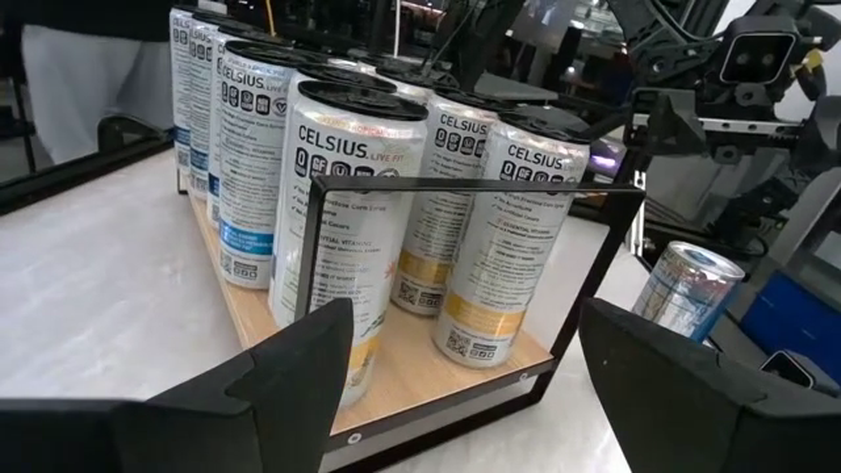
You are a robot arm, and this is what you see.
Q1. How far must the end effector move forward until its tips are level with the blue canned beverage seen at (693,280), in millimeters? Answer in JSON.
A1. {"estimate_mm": 174}

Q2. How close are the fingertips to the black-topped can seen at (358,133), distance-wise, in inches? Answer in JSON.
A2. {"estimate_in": 3.2}

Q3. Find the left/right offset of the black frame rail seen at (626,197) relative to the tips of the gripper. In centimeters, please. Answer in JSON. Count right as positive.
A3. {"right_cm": 10.7}

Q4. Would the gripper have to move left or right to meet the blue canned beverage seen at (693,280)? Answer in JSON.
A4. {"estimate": "right"}

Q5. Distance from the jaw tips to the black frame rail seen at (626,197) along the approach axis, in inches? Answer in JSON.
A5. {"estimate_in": 5.7}

